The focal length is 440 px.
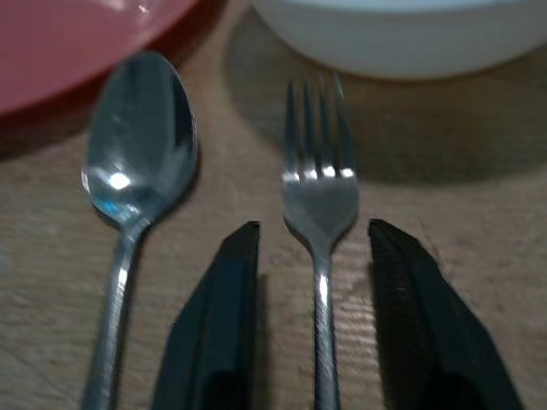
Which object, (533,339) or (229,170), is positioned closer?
(533,339)

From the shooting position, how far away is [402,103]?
0.476 ft

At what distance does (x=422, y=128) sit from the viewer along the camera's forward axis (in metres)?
0.138

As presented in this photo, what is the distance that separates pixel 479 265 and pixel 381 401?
0.042 metres

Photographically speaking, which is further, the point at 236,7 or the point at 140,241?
the point at 236,7

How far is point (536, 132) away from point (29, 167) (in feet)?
0.557

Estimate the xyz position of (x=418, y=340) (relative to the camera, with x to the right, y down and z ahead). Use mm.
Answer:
(25, 23, 76)

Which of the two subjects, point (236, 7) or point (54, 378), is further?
point (236, 7)

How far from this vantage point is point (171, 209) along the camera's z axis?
0.137 metres

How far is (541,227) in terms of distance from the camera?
11.5cm

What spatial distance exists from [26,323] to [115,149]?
0.183 ft

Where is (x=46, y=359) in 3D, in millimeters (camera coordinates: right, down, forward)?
(-60, 41, 117)

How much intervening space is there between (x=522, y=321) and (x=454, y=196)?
0.036 metres

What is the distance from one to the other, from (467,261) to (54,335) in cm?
11.1

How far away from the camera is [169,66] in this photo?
5.81 inches

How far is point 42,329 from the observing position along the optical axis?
0.400ft

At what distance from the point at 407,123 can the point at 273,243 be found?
0.193 ft

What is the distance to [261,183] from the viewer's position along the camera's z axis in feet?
0.449

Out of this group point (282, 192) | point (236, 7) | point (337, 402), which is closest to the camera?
point (337, 402)

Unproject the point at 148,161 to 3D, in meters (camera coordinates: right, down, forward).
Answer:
(-0.039, -0.014, 0.135)

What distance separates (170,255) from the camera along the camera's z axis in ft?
0.419

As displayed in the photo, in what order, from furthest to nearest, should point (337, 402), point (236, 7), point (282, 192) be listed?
1. point (236, 7)
2. point (282, 192)
3. point (337, 402)

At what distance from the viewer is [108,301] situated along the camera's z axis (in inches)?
4.65
